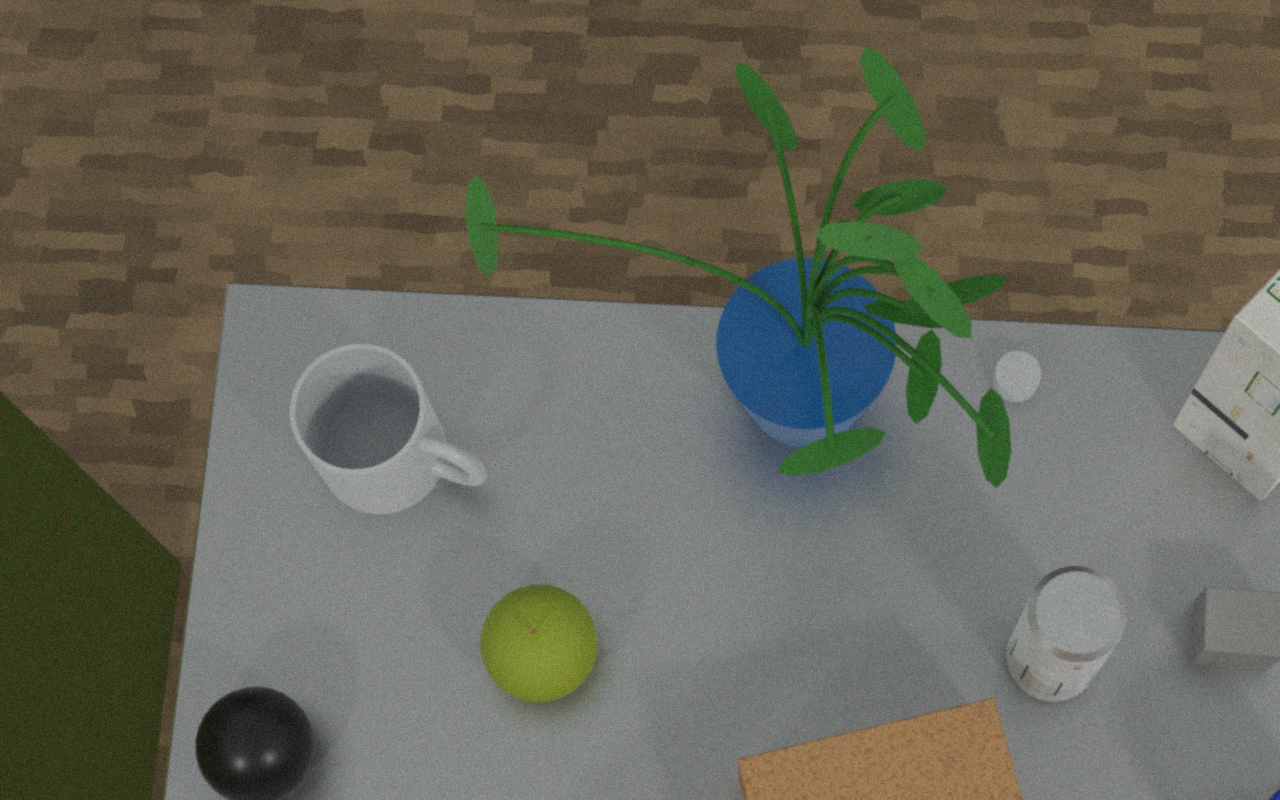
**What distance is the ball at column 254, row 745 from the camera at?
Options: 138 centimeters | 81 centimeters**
138 centimeters

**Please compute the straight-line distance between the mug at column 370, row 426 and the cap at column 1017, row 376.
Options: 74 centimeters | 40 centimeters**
40 centimeters

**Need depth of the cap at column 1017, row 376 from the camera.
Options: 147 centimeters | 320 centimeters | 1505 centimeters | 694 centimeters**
147 centimeters

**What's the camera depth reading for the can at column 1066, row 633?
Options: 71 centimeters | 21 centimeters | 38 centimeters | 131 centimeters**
131 centimeters

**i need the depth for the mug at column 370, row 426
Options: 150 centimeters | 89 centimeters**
150 centimeters

